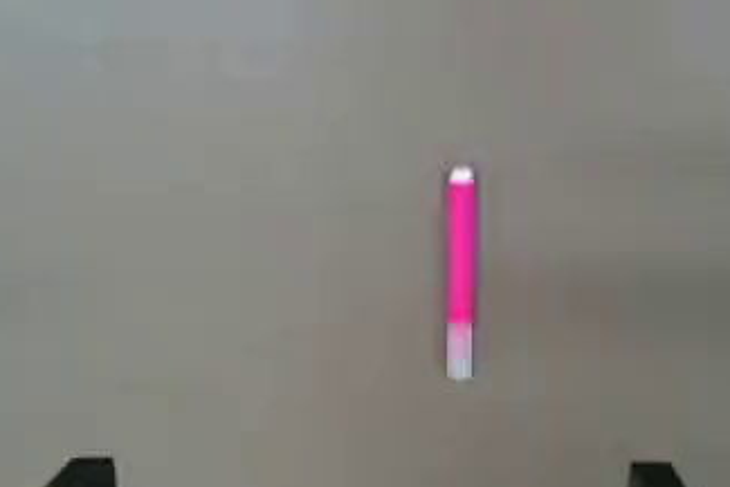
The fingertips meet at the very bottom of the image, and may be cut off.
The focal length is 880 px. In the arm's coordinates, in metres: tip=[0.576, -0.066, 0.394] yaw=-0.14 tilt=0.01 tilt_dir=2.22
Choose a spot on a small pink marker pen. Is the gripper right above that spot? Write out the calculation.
Small pink marker pen: pixel (461, 196)
Going straight down, the gripper lands at: (427, 199)
Error right in the picture ≈ 0.021 m
Error up in the picture ≈ 0.003 m
Picture right, in the arm's axes = (cos(yaw), sin(yaw)) = (cos(-0.14), sin(-0.14)) = (0.990, -0.140)
Picture up, in the arm's axes = (-sin(yaw), cos(yaw)) = (0.140, 0.990)
Move = error right × picture right + error up × picture up = 0.021 × (0.990, -0.140) + 0.003 × (0.140, 0.990) = (0.021, 0.000) m
Goal = tip + move = (0.576, -0.066) + (0.021, 0.000) = (0.597, -0.066) m
Distance to move = √(0.021² + 0.000²) = 0.021 m
Lined up (within 0.02 m)? 0.021 ≥ 0.02, so no
